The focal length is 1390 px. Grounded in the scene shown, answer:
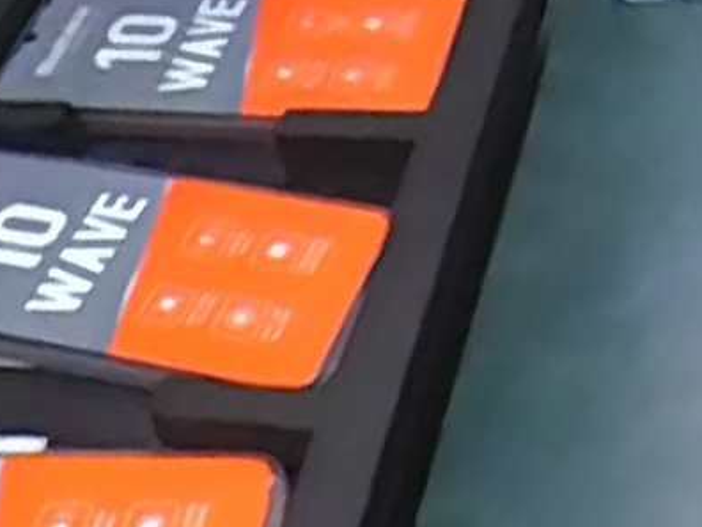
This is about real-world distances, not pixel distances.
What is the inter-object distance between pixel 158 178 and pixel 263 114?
4.5 centimetres

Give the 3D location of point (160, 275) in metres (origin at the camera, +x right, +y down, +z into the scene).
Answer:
(-0.059, 0.004, 0.447)

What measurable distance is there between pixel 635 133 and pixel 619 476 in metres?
0.166

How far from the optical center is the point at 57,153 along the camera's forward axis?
48.9cm

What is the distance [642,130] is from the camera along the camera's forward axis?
523mm

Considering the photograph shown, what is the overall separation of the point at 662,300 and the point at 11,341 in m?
0.206

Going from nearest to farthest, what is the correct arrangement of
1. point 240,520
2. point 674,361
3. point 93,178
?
point 240,520 → point 674,361 → point 93,178

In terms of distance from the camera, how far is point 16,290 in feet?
1.492

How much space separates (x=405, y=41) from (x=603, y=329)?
0.413 ft

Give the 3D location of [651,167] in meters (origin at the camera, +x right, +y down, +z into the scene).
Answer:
(0.111, -0.036, 0.509)

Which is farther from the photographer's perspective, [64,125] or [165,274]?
[64,125]

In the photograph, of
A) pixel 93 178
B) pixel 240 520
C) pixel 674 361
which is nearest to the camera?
pixel 240 520

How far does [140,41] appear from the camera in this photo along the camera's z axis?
533mm

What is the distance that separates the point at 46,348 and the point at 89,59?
138mm

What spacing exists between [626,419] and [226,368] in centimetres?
12.1

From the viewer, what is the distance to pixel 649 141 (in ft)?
1.700

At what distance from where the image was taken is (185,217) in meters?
0.460

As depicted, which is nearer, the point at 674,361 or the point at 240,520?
the point at 240,520

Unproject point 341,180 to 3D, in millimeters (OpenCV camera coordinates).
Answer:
(-3, -27, 457)

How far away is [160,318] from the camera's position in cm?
43.4

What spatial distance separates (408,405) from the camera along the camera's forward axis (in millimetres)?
411

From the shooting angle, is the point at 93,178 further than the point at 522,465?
Yes

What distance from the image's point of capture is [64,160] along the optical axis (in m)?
0.485
